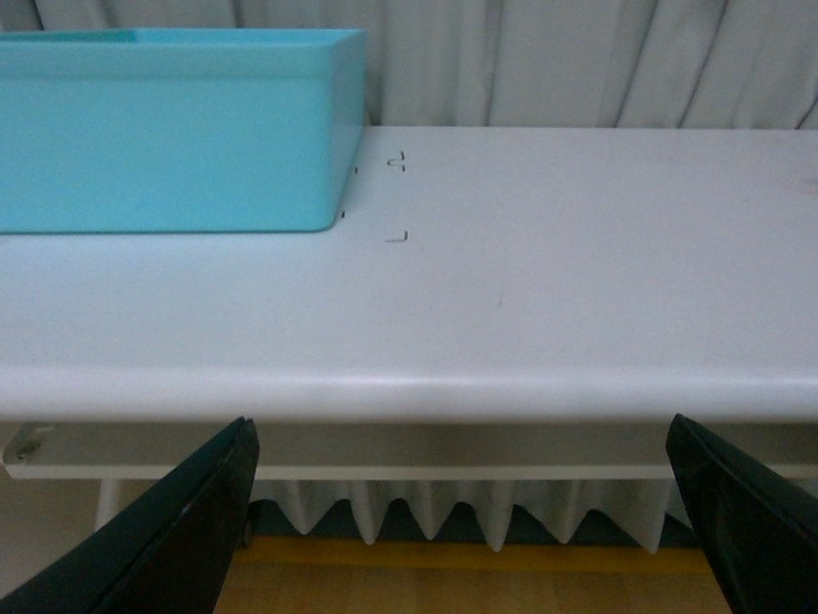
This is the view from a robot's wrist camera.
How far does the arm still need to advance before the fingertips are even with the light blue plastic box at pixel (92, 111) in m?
0.239
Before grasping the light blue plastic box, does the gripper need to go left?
yes
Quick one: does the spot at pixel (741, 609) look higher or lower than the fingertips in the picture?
lower
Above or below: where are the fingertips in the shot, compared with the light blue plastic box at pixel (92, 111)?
below
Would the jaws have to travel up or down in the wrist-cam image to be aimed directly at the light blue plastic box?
up
